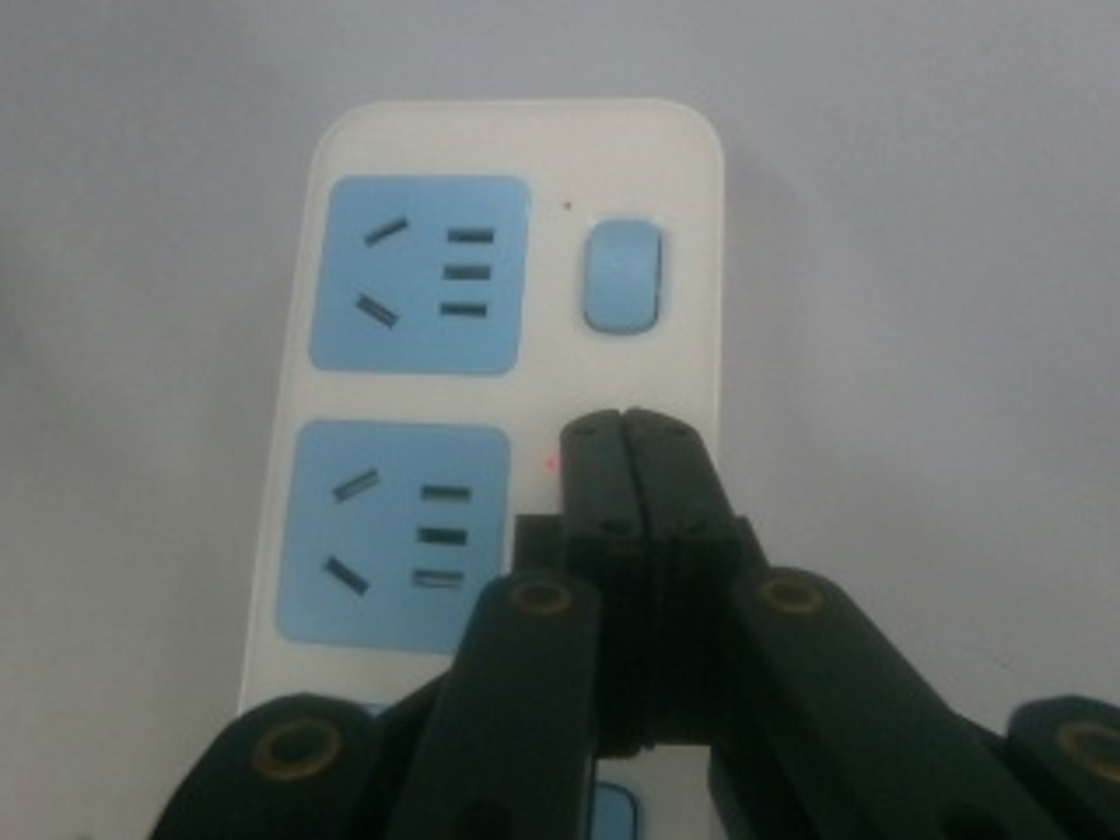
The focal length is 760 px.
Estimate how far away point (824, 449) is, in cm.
13.9
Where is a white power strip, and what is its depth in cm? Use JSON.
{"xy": [509, 306], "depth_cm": 12.0}
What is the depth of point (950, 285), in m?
0.14
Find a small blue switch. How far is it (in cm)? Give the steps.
Position in the image: (621, 281)
Opposite edges: (623, 222), (623, 334)
Apparent span = 334 - 222 = 112 px
Physical span ~ 1.8 cm
Distance from the camera = focal length * physical span / apparent span = 760 * 1.8 / 112 = 12.2 cm
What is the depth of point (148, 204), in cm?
16.4
